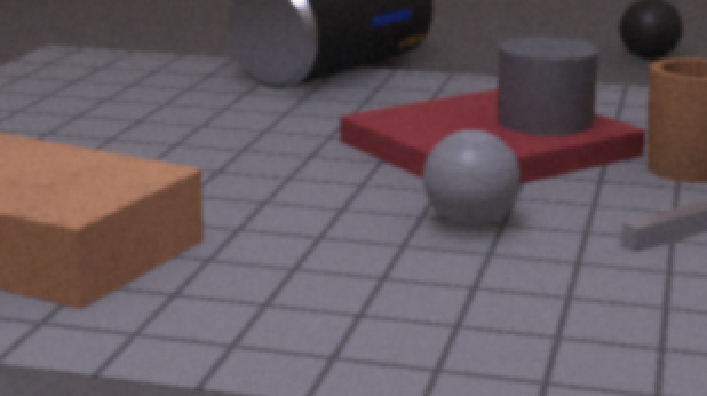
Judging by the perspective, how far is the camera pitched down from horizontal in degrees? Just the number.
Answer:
19
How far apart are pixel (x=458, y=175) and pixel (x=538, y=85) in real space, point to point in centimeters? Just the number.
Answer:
11.2
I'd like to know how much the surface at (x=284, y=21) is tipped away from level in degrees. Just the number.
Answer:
90
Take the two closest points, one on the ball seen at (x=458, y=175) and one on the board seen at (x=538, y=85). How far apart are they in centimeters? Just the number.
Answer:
1.5
